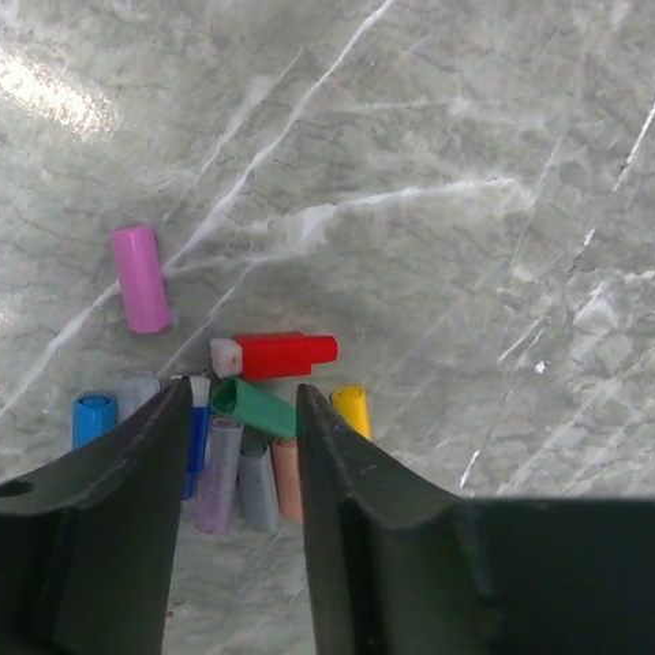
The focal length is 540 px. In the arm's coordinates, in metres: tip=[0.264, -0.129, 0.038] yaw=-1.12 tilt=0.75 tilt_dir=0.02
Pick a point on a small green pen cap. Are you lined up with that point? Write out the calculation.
Small green pen cap: at (250, 405)
Where the gripper would land if lowered straight down: (227, 377)
Error right in the image ≈ 0.007 m
Error up in the image ≈ -0.009 m
Image right, in the arm's axes = (cos(yaw), sin(yaw)) = (cos(-1.12), sin(-1.12)) = (0.436, -0.900)
Image up, in the arm's axes = (-sin(yaw), cos(yaw)) = (0.900, 0.436)
Move = error right × image right + error up × image up = 0.007 × (0.436, -0.900) + (-0.009) × (0.900, 0.436) = (-0.005, -0.010) m
Target = tip + move = (0.264, -0.129) + (-0.005, -0.010) = (0.259, -0.139) m
Length of the move = √((-0.005)² + (-0.010)²) = 0.011 m
Lined up (within 0.02 m)? 0.011 < 0.02, so yes
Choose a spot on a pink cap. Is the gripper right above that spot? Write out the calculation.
Pink cap: at (138, 265)
Where the gripper would land if lowered straight down: (227, 377)
Error right in the image ≈ -0.025 m
Error up in the image ≈ 0.034 m
Image right, in the arm's axes = (cos(yaw), sin(yaw)) = (cos(-1.12), sin(-1.12)) = (0.436, -0.900)
Image up, in the arm's axes = (-sin(yaw), cos(yaw)) = (0.900, 0.436)
Move = error right × image right + error up × image up = -0.025 × (0.436, -0.900) + 0.034 × (0.900, 0.436) = (0.020, 0.037) m
Target = tip + move = (0.264, -0.129) + (0.020, 0.037) = (0.284, -0.092) m
Length of the move = √(0.020² + 0.037²) = 0.042 m
Lined up (within 0.02 m)? 0.042 ≥ 0.02, so no
